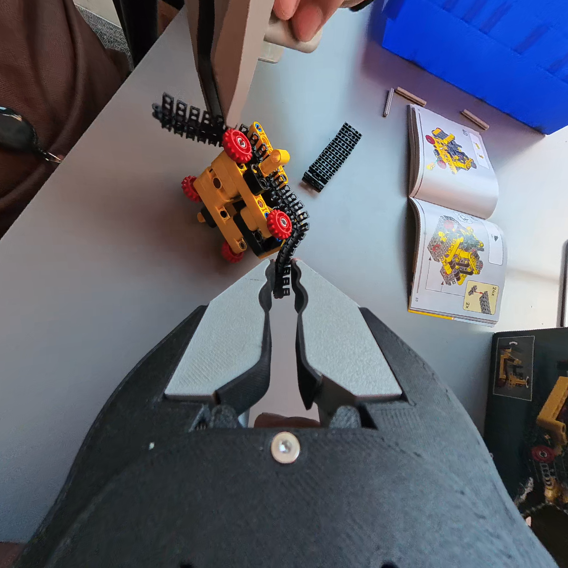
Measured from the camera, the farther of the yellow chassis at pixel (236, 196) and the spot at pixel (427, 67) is the spot at pixel (427, 67).
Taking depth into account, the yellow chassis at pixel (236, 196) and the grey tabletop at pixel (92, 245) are 107 millimeters apart.
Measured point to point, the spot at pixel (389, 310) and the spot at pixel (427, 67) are 306 millimeters apart.
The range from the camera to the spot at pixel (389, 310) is 213 millimeters.
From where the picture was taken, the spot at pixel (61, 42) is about 200 millimeters away.
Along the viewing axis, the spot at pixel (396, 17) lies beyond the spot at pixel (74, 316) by 98 millimeters.
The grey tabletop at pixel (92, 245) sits 165 millimeters from the camera.
